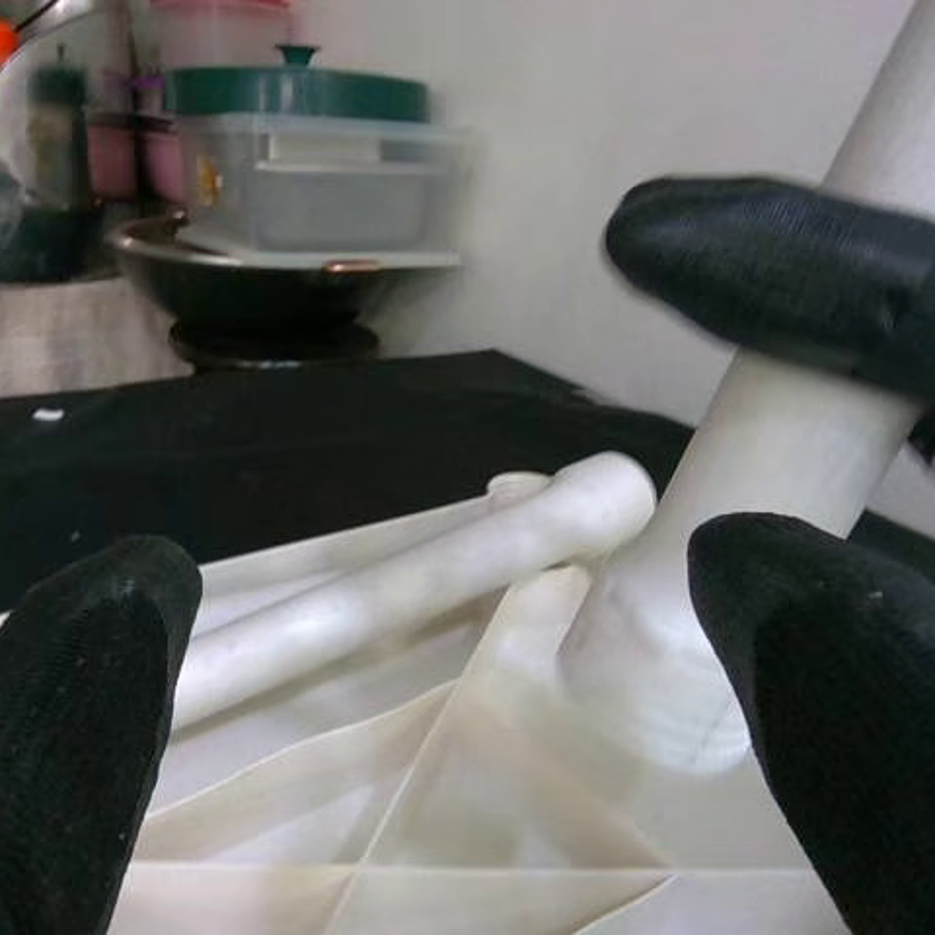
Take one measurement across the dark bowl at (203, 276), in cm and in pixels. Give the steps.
Real size ≈ 25.6 cm
Opposite edges: (117, 257), (356, 312)
Apparent size = √((356 − 117)² + (312 − 257)²) = 245 px
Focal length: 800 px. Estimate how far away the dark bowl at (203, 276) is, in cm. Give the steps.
Depth = focal length × real size ÷ apparent size = 800 × 25.6 ÷ 245 = 83.6 cm
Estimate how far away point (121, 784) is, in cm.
7.3
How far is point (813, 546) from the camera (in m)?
0.084
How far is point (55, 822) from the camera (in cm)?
6.2
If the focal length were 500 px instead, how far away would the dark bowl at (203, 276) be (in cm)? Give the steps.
Depth = focal length × real size ÷ apparent size = 500 × 25.6 ÷ 245 = 52.2 cm
